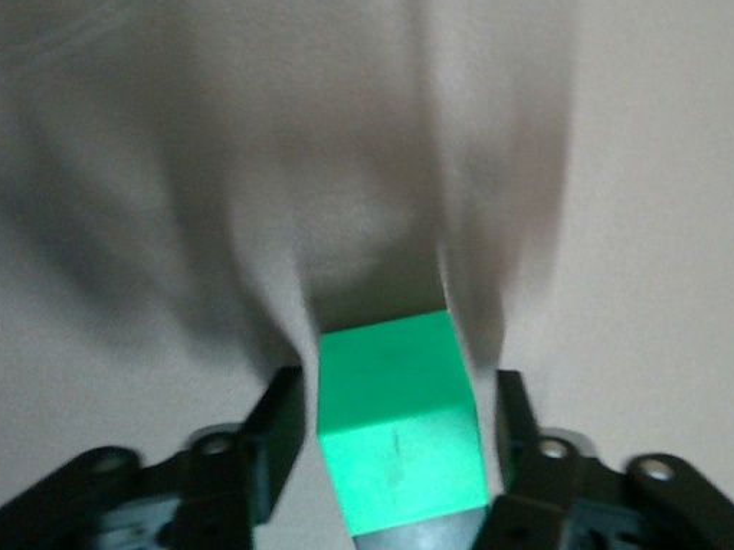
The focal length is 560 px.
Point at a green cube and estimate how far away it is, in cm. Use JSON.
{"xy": [399, 441], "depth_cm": 12.4}
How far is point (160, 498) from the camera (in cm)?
10.6
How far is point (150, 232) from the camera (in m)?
0.14
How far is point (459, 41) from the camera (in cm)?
12.5
